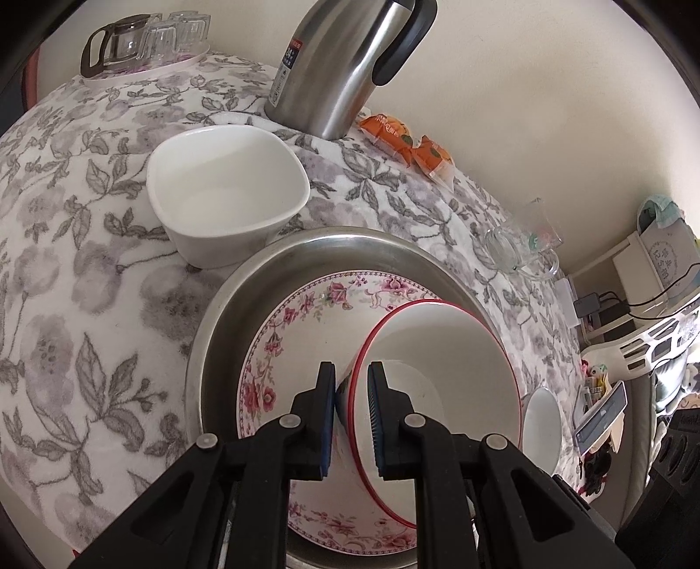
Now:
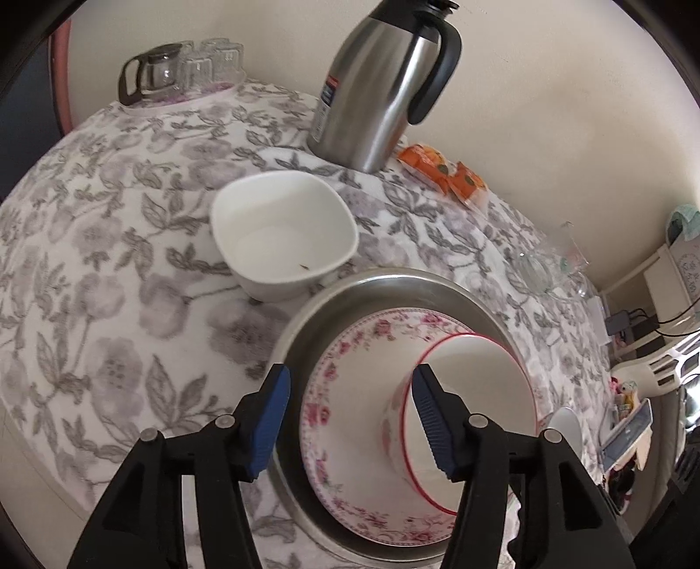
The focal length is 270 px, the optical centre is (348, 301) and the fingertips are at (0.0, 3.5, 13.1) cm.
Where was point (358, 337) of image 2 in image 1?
[307, 304]
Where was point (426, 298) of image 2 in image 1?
[388, 264]
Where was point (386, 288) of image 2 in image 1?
[341, 249]
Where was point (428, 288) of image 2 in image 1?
[390, 252]
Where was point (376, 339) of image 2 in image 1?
[329, 307]
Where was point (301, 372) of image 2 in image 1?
[237, 345]
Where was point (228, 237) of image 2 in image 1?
[168, 197]
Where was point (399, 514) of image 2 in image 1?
[369, 515]
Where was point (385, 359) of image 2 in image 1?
[340, 330]
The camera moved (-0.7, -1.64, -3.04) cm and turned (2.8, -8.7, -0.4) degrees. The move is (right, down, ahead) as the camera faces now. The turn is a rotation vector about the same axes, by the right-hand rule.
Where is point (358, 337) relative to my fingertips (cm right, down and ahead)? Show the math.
In image 1: (307, 304)
Lens distortion: small
Without the rotation = (307, 304) rotated by (-2.8, 8.7, 0.4) degrees = (348, 317)
Shift in y = 317 - 337 = -20 px
Pixels from centre = 317 - 301 = 16 px
Depth = (focal length * move down - pixels from centre * move ahead) / shift = (270 * (-1.64) - 16 * (-3.04)) / (-20) = (-442.8 - (-48.64)) / (-20) = -394.16 / (-20) = 19.7 cm
Right of the camera = (x - centre x) * depth / focal length = (358 - 348) * 19.7 / 270 = 0.7 cm
Down from the camera = (y - centre y) * depth / focal length = (337 - 301) * 19.7 / 270 = 2.6 cm
Offset = (right, down, depth) - fingertips = (0.7, 2.6, 19.7) - (0.0, 3.5, 13.1) = (0.7, -0.9, 6.6) cm
Between the fingers? no
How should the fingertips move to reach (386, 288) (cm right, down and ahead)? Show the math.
In image 1: (341, 249)
Lens distortion: small
Without the rotation = (341, 249) rotated by (-2.8, 8.7, 0.4) degrees = (382, 262)
Shift in y = 262 - 288 = -26 px
Pixels from centre = 262 - 301 = -39 px
Depth = (focal length * move down - pixels from centre * move ahead) / shift = (270 * (-1.64) - (-39) * (-3.04)) / (-26) = (-442.8 - 118.56) / (-26) = -561.36 / (-26) = 21.6 cm
Right of the camera = (x - centre x) * depth / focal length = (386 - 348) * 21.6 / 270 = 3.0 cm
Down from the camera = (y - centre y) * depth / focal length = (288 - 301) * 21.6 / 270 = -1.0 cm
Offset = (right, down, depth) - fingertips = (3.0, -1.0, 21.6) - (0.0, 3.5, 13.1) = (3.0, -4.5, 8.5) cm
Between the fingers? no
